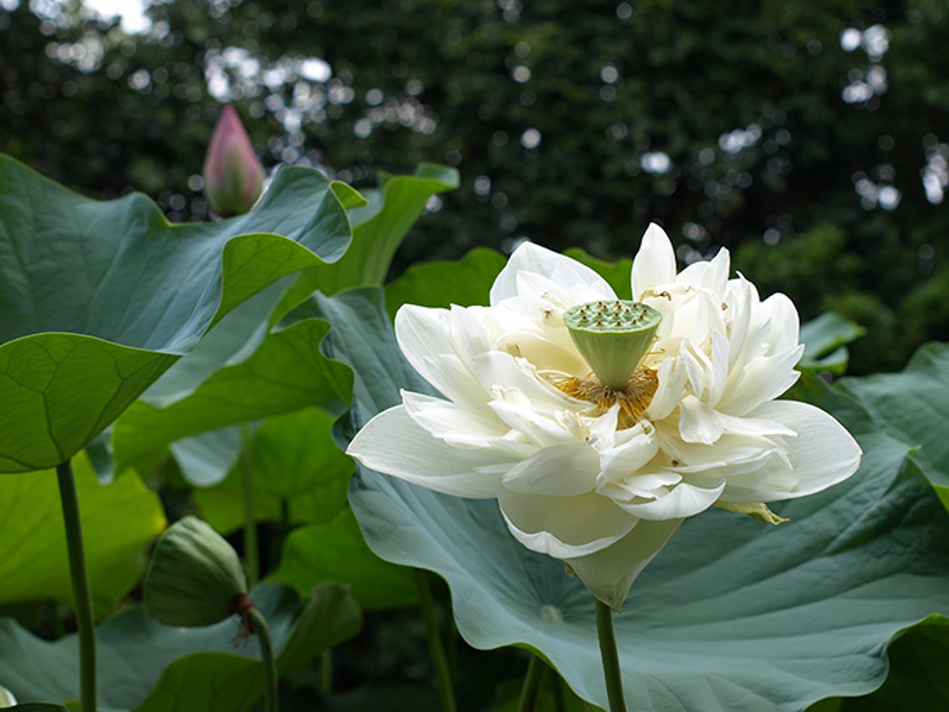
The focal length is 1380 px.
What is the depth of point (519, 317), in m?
0.555
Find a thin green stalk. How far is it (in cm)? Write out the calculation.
Location: (249, 511)
Endpoints: (243, 423), (253, 587)
Span in the image = sqrt((253 - 243)^2 + (587 - 423)^2) = 164 px
True span ≈ 11.0 cm
Depth = focal length * true span / span in the image = 1380 * 11.0 / 164 = 92.6 cm
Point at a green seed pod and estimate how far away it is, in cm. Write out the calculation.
Location: (193, 575)
Endpoints: (183, 624), (204, 522)
Span in the image = sqrt((204 - 183)^2 + (624 - 522)^2) = 104 px
True span ≈ 5.0 cm
Depth = focal length * true span / span in the image = 1380 * 5.0 / 104 = 66.3 cm
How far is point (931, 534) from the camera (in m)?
0.647
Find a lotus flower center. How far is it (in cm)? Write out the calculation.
Location: (613, 356)
Endpoints: (607, 300), (621, 429)
Span in the image = sqrt((621 - 607)^2 + (429 - 300)^2) = 130 px
True span ≈ 5.0 cm
Depth = focal length * true span / span in the image = 1380 * 5.0 / 130 = 53.1 cm
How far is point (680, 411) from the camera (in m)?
0.525
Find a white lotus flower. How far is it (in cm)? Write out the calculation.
Location: (600, 430)
Endpoints: (374, 418), (856, 443)
Span in the image = sqrt((856 - 374)^2 + (443 - 418)^2) = 483 px
True span ≈ 18.3 cm
Depth = focal length * true span / span in the image = 1380 * 18.3 / 483 = 52.3 cm
